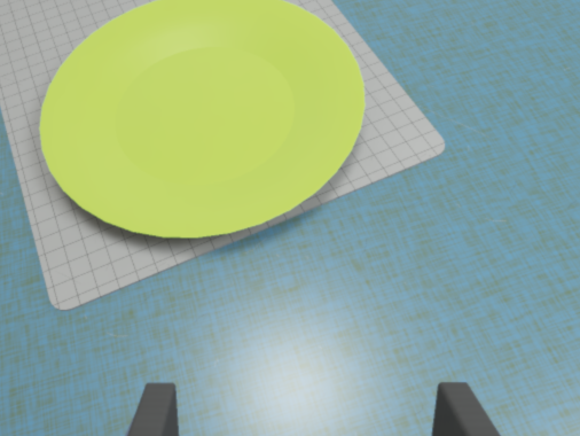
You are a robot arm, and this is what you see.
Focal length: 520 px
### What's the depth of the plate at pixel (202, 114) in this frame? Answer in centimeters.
43.0 cm.

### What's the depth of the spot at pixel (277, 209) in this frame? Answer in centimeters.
36.2 cm.

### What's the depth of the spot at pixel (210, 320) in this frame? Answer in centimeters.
34.4 cm.

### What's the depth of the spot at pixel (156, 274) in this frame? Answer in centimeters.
36.2 cm.

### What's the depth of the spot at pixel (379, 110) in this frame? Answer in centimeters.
43.2 cm.

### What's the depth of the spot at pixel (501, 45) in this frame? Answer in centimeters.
47.0 cm.

